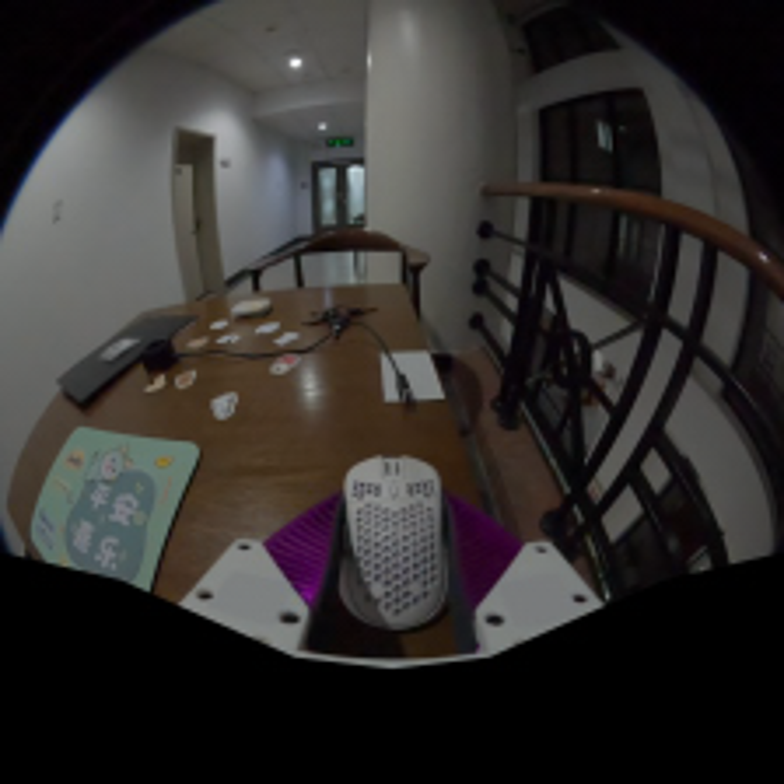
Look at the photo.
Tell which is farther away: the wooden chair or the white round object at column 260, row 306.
wooden chair
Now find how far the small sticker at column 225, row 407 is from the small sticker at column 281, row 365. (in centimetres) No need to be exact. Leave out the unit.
9
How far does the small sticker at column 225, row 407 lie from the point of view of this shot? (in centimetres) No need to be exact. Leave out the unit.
29
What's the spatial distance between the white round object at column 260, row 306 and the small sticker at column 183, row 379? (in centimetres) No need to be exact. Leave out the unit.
22
